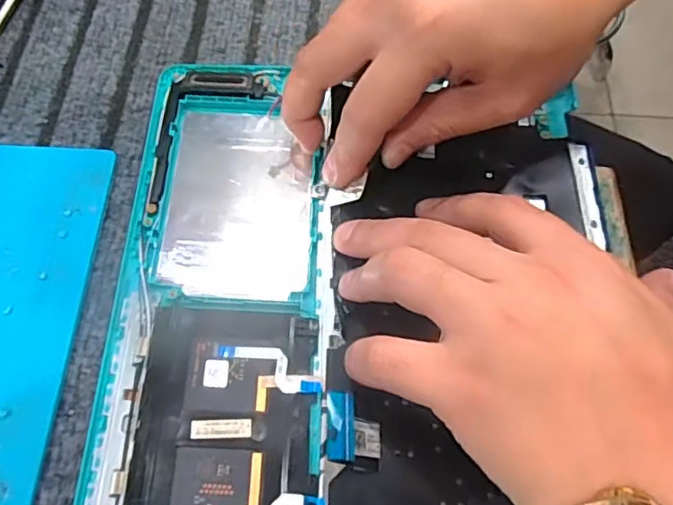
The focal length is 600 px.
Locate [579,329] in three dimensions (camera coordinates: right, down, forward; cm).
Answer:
(7.8, 2.5, 20.4)

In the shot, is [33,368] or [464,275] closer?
[464,275]

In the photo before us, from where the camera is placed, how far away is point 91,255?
291mm

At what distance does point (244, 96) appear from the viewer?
0.325 meters

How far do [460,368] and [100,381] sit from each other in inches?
6.14

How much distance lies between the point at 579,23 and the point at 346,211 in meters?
0.130

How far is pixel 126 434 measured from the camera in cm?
25.0

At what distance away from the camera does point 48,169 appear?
0.307m

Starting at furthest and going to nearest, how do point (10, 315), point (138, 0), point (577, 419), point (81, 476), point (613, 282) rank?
1. point (138, 0)
2. point (10, 315)
3. point (81, 476)
4. point (613, 282)
5. point (577, 419)

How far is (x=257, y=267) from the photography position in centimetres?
29.1

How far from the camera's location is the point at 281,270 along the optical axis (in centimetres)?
29.0

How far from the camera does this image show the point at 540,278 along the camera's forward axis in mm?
216

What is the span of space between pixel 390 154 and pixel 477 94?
0.158ft

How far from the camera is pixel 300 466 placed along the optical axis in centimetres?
25.3

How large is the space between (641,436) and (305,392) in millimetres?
127

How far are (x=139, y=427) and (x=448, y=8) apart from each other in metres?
0.209

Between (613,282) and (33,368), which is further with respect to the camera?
(33,368)

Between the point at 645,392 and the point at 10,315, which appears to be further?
the point at 10,315

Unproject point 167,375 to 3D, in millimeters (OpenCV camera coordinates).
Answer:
(-74, 54, 262)

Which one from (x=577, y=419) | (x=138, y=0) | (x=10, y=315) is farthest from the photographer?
(x=138, y=0)

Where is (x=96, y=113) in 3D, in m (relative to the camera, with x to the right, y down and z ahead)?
(-0.136, -0.078, 0.327)

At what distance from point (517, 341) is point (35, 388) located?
0.664 feet

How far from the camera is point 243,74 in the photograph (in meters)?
0.333
